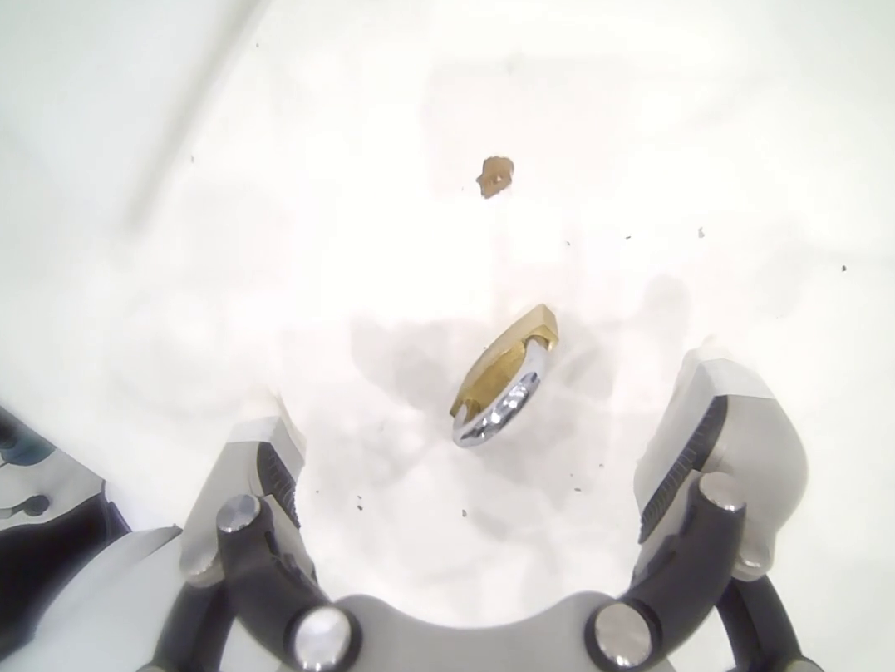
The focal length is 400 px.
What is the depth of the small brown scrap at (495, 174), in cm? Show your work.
Physical size ≈ 1.5 cm
Edge pixels: (487, 198), (503, 156)
Size in pixels = √((503 - 487)² + (198 - 156)²) = 45 px
Distance from the camera = focal length × physical size / size in pixels = 400 × 1.5 / 45 = 13.3 cm
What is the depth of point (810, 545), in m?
0.174
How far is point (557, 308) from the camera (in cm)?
15.2
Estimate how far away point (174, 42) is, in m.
0.132
